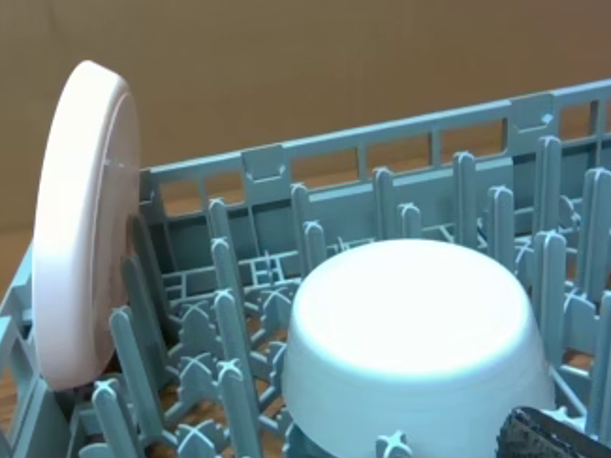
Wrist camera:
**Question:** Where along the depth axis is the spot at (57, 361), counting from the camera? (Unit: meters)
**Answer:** 0.261

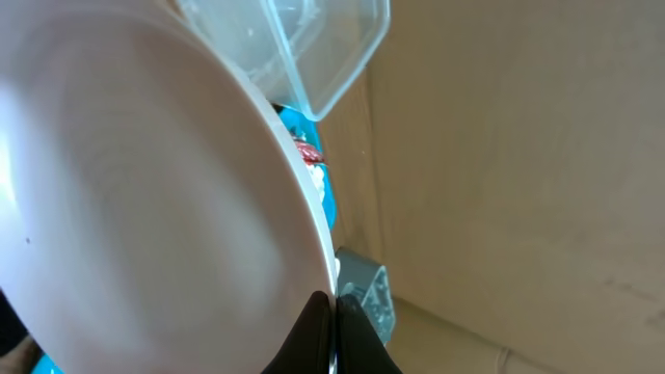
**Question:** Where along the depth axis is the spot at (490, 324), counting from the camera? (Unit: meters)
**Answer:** 1.076

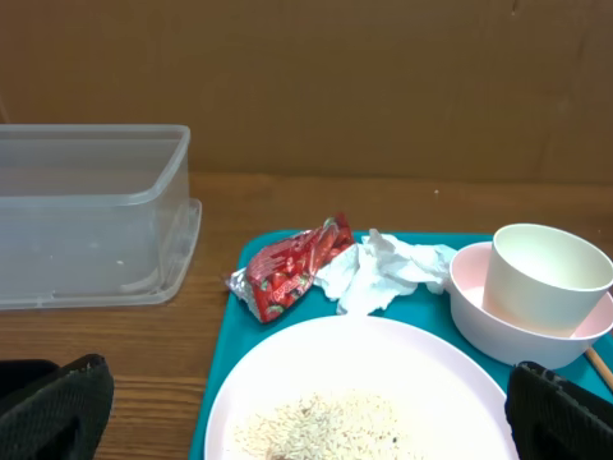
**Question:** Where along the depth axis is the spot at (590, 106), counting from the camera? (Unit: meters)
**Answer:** 0.556

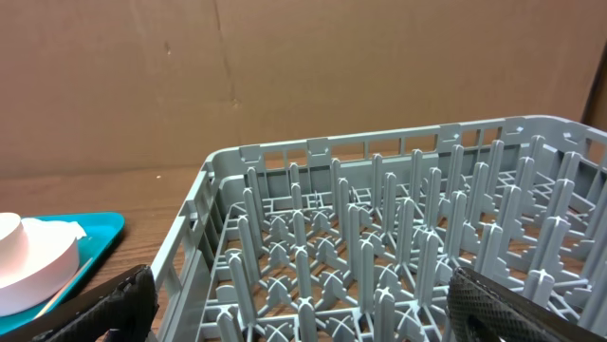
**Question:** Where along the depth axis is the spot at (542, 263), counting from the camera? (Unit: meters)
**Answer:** 0.279

